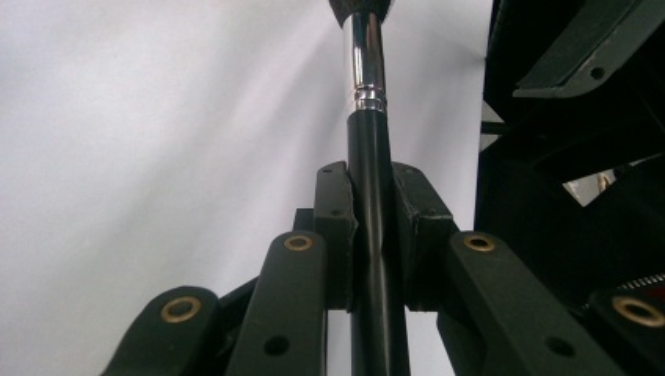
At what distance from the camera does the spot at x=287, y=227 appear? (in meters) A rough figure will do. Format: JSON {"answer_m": 0.15}
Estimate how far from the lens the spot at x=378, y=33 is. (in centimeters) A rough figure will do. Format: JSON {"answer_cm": 11}
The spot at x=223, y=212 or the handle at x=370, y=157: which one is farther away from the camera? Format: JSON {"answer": "spot at x=223, y=212"}
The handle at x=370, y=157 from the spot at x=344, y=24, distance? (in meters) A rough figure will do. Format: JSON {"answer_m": 0.06}
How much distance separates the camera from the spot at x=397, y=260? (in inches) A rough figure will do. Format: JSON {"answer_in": 3}
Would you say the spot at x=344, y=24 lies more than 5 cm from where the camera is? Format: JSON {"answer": true}
